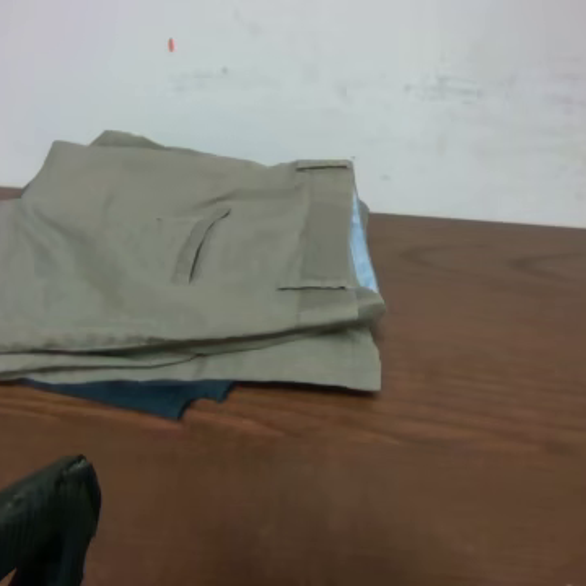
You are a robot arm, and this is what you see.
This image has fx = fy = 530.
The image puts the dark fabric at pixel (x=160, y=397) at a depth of 331 mm.
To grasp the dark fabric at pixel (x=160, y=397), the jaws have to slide left.
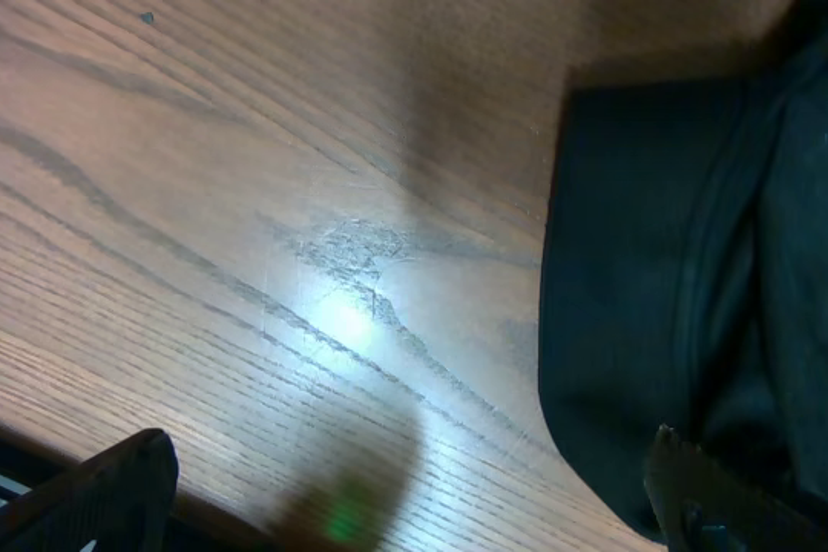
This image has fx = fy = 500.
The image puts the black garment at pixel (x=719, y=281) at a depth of 216 mm.
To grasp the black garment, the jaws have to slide right.
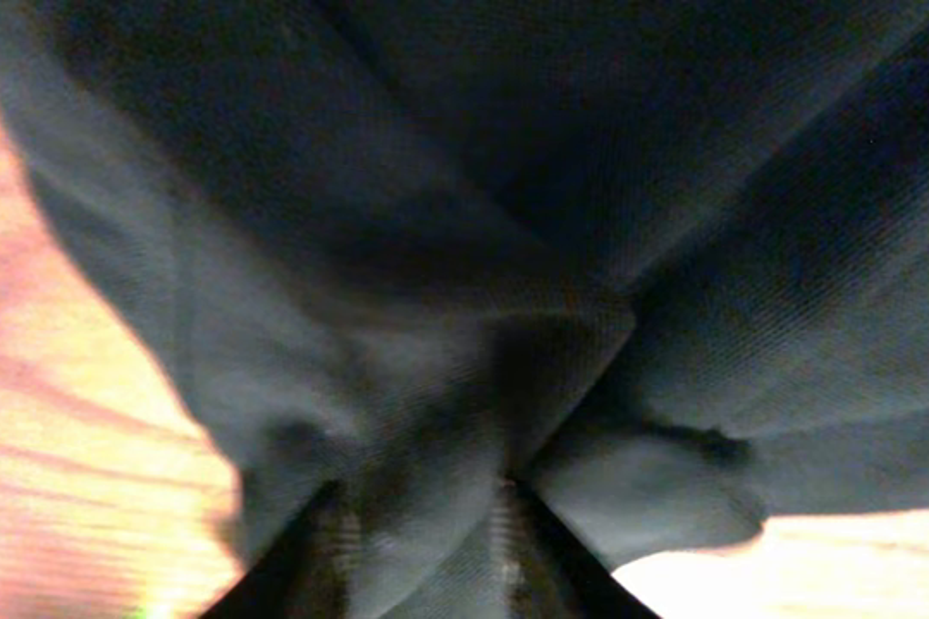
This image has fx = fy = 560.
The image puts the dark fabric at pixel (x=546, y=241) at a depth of 102 mm.
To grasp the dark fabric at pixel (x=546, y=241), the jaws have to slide right.
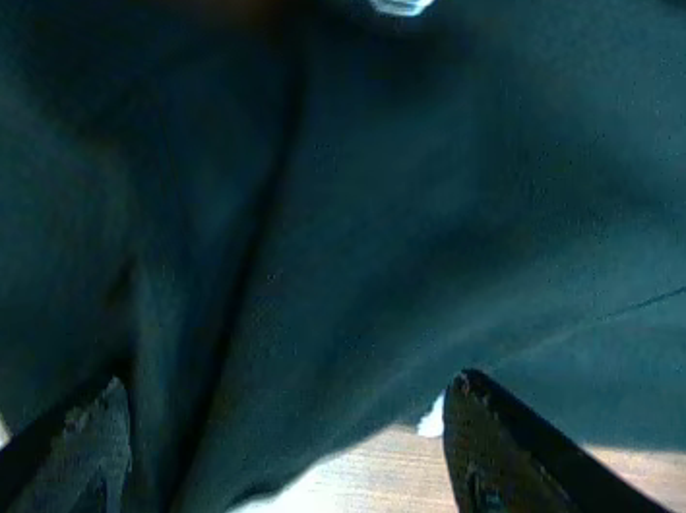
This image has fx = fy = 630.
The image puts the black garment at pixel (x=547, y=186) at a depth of 187 mm.
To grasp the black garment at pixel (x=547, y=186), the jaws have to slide right.
